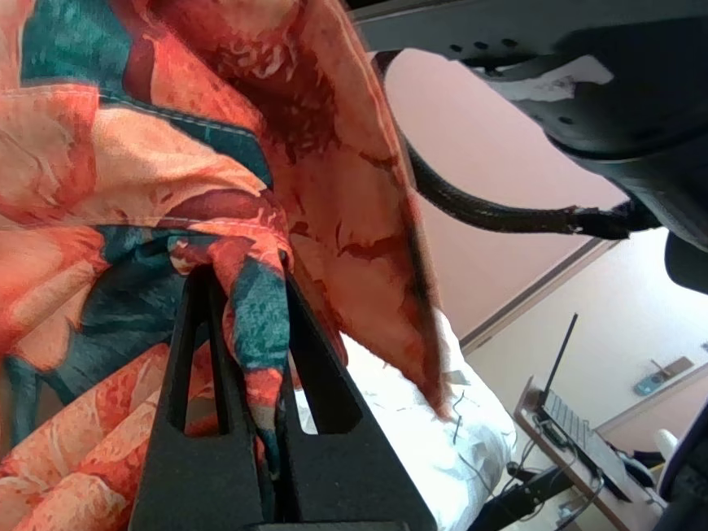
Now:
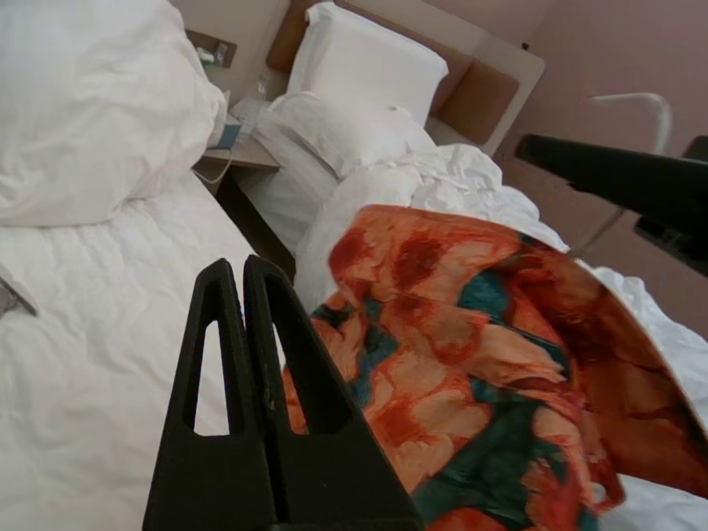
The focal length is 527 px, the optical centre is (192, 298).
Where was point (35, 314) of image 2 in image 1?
out of view
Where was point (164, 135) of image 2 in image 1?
out of view
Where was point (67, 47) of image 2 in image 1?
out of view
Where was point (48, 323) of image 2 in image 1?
out of view
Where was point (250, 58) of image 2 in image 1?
out of view
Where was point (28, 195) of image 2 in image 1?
out of view
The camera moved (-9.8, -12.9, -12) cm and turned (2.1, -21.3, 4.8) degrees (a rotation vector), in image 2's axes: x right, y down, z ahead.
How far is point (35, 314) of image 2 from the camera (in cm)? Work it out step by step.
Match in image 1: out of view, so can't triangulate
Depth by eye ~ 77.5 cm
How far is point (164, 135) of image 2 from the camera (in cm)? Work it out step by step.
Match in image 1: out of view, so can't triangulate
Depth by eye ~ 107.9 cm
